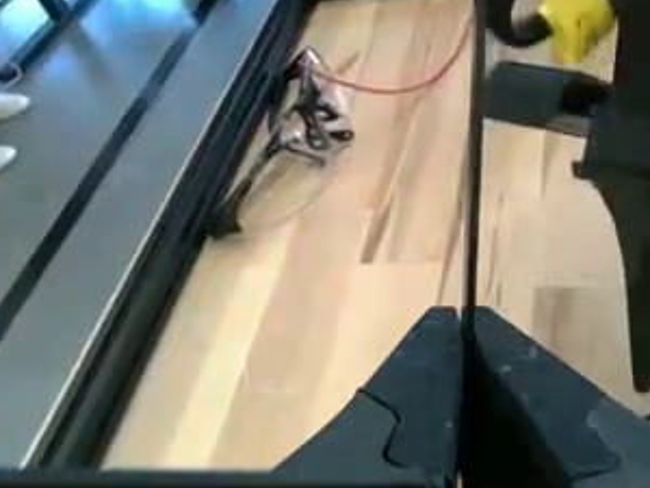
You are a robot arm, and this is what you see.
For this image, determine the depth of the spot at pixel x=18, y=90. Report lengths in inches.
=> 110.8 inches
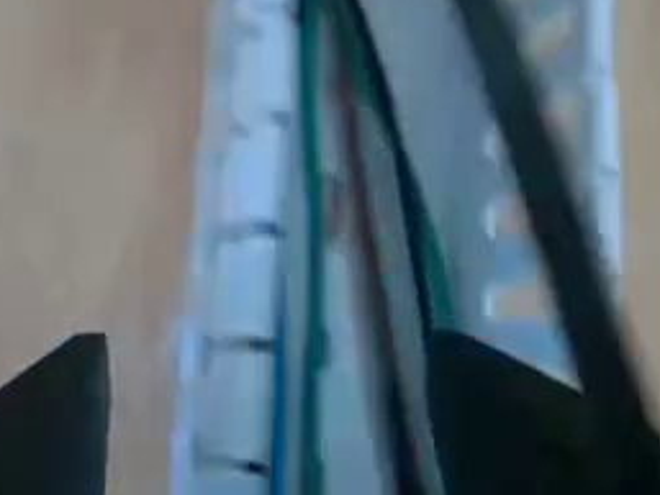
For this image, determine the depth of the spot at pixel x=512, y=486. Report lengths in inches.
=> 3.5 inches
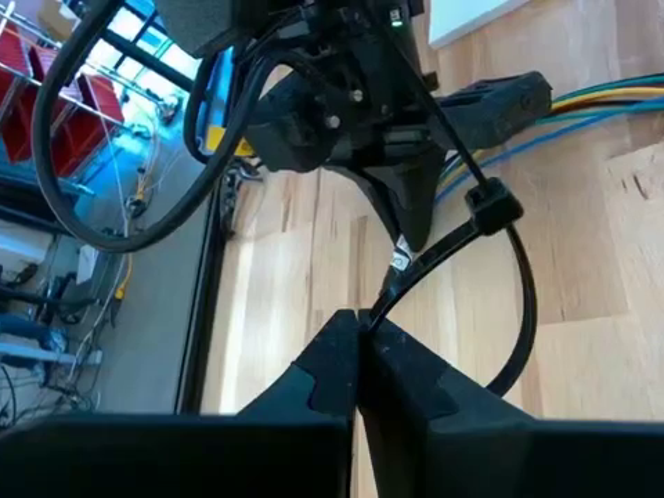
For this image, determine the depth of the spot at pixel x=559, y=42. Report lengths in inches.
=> 11.2 inches
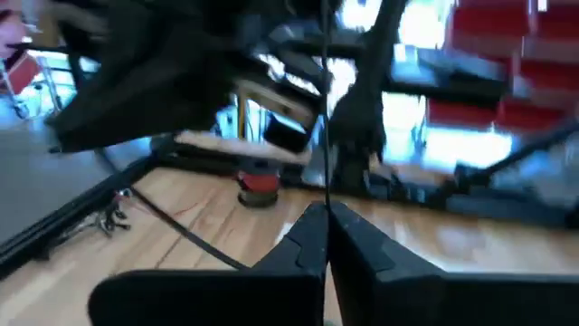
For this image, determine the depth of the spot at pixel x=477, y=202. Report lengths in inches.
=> 22.2 inches
